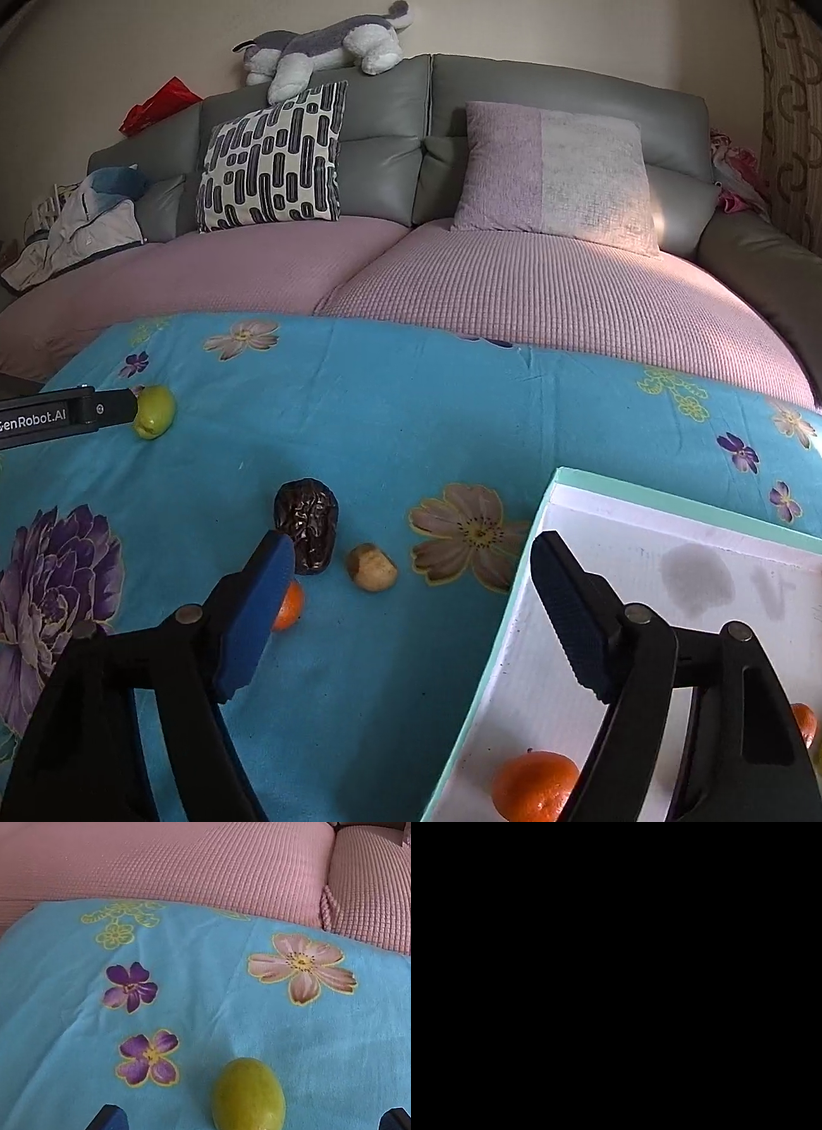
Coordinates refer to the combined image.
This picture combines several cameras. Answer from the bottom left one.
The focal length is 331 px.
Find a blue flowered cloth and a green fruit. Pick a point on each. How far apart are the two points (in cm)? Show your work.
Blue flowered cloth: pixel (380, 1066), depth ≈ 20.9 cm
Green fruit: pixel (248, 1102), depth ≈ 16.0 cm
Offset in the image plane ≈ 8.9 cm
Depth offset = 20.9 − 16.0 = 4.9 cm
Distance = √(offset in the image plane² + depth offset²) = √(8.9² + 4.9²) = 10.2 cm
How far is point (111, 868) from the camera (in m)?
0.380
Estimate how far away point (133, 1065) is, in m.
0.192
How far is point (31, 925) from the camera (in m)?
0.276
